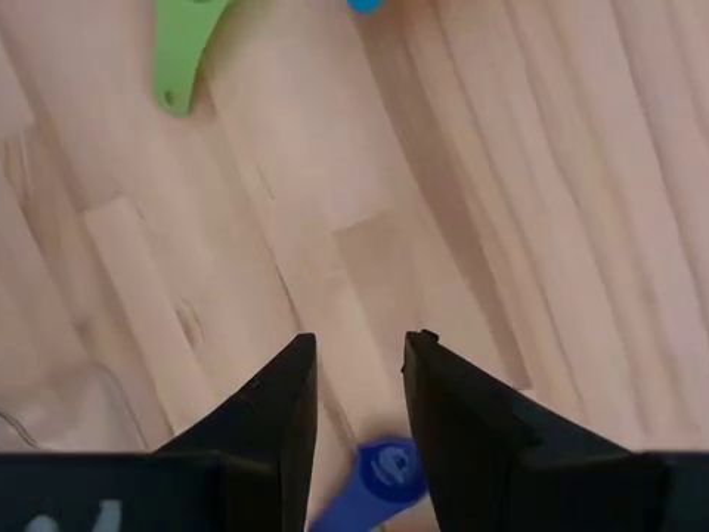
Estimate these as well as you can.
The point at <641, 507> sits 40 millimeters from the camera.
The z-distance from the camera to the point at <681, 358> is 329 millimeters.
Taking depth into account, the point at <241, 163> and the point at <522, 114> are 191 millimeters apart.
The z-distance from the camera to the point at <522, 114> is 314 millimeters.
The point at <460, 43> appears at a camera distance of 311 millimeters.
The camera is separated from the point at <198, 65> by 331 millimeters.
The camera depth at the point at <532, 266> is 329 millimeters.
